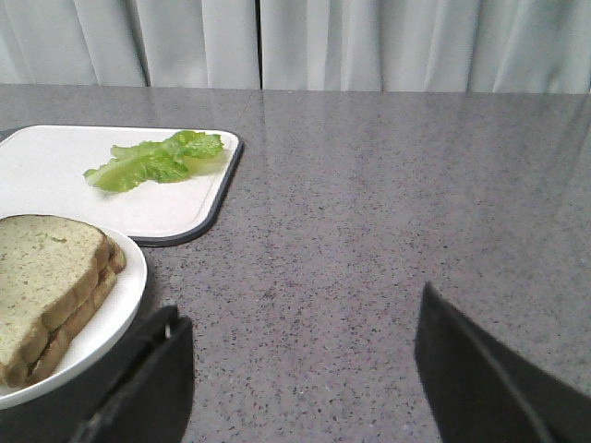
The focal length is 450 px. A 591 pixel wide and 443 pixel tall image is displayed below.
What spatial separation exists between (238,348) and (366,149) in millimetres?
338

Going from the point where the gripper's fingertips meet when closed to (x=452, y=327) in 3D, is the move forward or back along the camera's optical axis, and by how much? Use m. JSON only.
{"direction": "back", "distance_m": 0.022}

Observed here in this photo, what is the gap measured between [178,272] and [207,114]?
35.2cm

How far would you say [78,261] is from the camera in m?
0.337

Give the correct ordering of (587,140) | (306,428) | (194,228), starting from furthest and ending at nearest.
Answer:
(587,140) → (194,228) → (306,428)

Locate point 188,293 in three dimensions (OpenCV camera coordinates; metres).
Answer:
(-0.084, 0.067, 0.366)

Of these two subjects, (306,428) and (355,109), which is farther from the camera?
(355,109)

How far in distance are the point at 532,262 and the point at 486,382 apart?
0.363 metres

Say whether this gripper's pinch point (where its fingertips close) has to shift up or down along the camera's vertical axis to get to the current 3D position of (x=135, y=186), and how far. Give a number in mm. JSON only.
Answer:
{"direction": "up", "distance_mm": 58}

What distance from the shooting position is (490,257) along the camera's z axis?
1.316ft

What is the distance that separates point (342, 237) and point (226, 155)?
0.203 m

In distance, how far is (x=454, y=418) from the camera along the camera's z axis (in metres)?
0.093

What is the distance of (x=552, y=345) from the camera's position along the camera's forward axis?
322 millimetres

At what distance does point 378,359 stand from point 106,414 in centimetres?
26.6

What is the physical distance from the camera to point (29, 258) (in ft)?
1.112

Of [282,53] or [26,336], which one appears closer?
[26,336]

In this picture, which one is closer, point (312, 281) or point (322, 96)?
point (312, 281)

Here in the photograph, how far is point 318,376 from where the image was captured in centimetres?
30.2

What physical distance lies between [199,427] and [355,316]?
13.5 centimetres

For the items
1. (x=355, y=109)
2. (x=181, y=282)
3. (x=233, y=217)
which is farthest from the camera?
(x=355, y=109)

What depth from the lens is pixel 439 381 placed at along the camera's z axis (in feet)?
0.330

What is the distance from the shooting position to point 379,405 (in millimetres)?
284

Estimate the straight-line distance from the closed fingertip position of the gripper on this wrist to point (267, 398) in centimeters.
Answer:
19.4

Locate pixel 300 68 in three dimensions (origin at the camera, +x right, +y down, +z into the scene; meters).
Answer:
(0.013, -0.236, 0.756)

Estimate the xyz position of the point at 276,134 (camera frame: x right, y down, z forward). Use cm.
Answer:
(-2.2, -10.5, 62.1)

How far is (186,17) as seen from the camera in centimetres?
72.5

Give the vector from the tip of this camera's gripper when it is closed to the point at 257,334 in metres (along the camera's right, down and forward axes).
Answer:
(-0.029, 0.058, 0.214)
